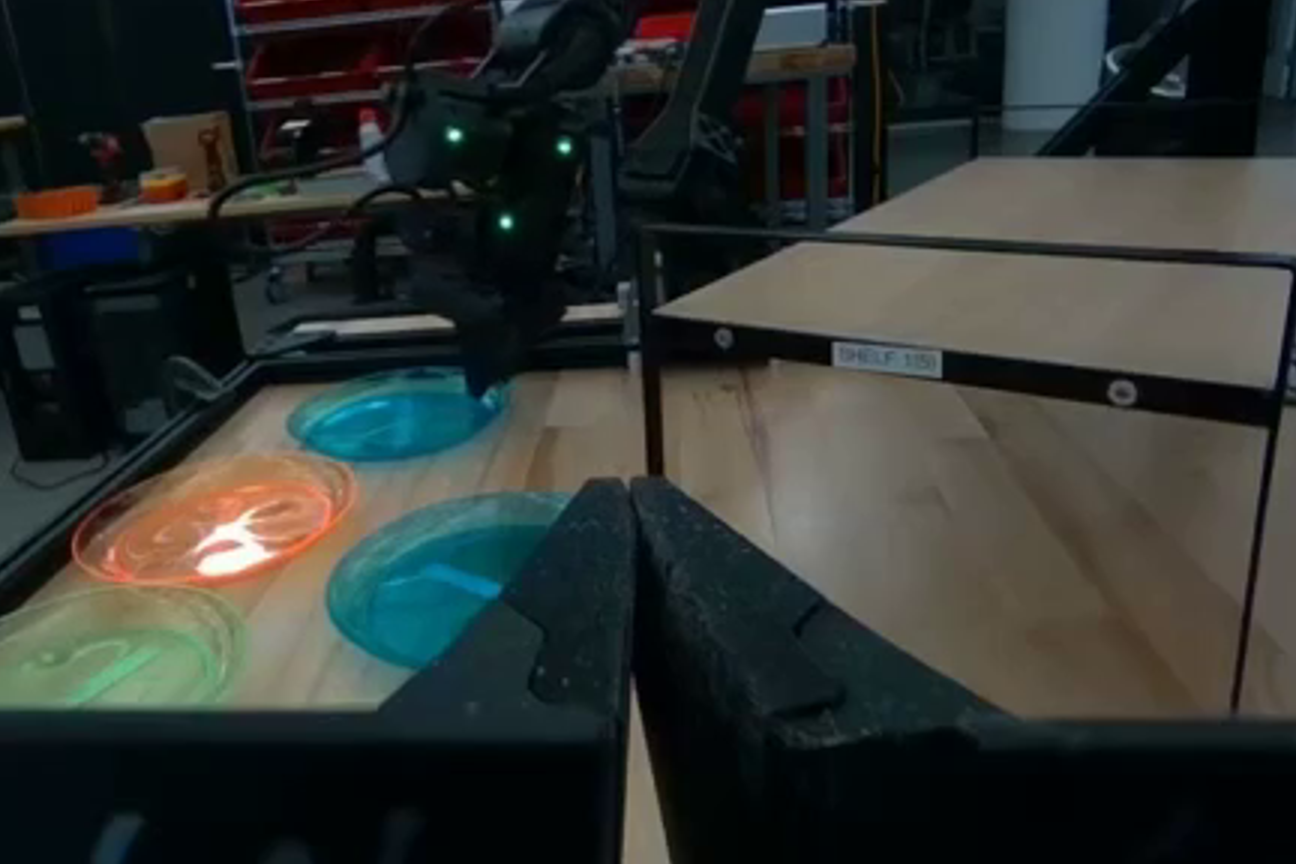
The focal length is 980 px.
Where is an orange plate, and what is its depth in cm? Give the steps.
Pixel: (223, 517)
Edge pixels: (77, 545), (355, 499)
Span in the image = √((355 - 77)² + (545 - 499)²) = 282 px
True span ≈ 15.9 cm
Depth = focal length × true span / span in the image = 980 × 15.9 / 282 = 55.3 cm
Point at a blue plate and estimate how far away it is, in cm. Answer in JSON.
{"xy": [415, 580], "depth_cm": 48.0}
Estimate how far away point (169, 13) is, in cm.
427.0
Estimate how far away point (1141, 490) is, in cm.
49.8
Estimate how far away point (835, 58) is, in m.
2.538
